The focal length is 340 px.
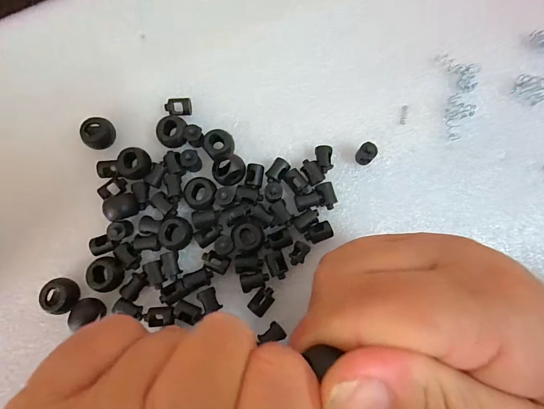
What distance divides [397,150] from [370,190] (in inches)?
1.16

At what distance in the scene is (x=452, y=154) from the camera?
19.5 centimetres

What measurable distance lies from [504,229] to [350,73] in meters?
0.13

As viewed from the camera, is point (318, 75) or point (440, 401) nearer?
point (440, 401)

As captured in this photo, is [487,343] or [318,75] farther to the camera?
[318,75]

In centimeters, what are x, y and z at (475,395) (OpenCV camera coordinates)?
(5.3, 5.0, 8.8)

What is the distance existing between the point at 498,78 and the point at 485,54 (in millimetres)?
18

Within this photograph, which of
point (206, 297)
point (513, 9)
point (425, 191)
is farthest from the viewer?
point (513, 9)

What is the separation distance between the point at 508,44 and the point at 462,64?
0.04 metres

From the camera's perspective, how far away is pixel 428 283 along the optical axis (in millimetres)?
94

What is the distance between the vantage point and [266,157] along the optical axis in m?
0.19

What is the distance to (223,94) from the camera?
0.20 m

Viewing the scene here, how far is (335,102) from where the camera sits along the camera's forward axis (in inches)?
7.93

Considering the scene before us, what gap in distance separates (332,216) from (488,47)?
0.14 m

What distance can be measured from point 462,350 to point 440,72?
0.17 m

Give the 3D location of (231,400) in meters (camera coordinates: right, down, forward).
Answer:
(-0.009, 0.046, 0.079)

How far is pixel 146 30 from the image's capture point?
8.35 inches

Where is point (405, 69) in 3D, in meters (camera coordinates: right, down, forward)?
(0.081, -0.081, 0.203)

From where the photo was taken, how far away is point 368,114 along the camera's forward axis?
0.20 metres

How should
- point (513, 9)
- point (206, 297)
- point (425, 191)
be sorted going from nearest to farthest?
point (206, 297) → point (425, 191) → point (513, 9)

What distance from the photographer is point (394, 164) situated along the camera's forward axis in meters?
0.20

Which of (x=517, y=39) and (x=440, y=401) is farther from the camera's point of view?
(x=517, y=39)

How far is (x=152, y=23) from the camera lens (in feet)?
0.70
